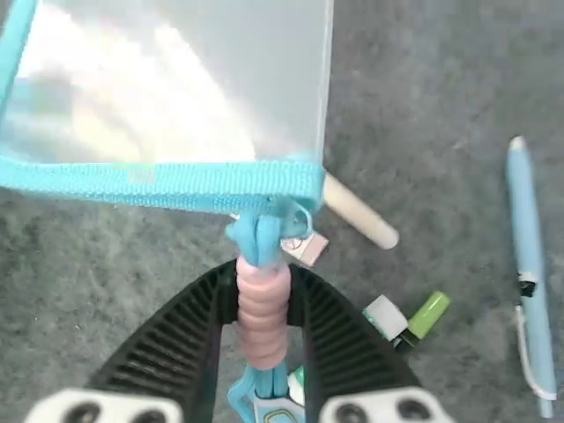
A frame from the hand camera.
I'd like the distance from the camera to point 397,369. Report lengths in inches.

3.4 inches

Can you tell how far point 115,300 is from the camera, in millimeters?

201 millimeters

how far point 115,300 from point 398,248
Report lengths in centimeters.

14.7 centimeters

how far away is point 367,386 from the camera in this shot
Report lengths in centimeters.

8.3 centimeters

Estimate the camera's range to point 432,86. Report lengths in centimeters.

20.6 centimeters

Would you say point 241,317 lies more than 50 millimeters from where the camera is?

yes

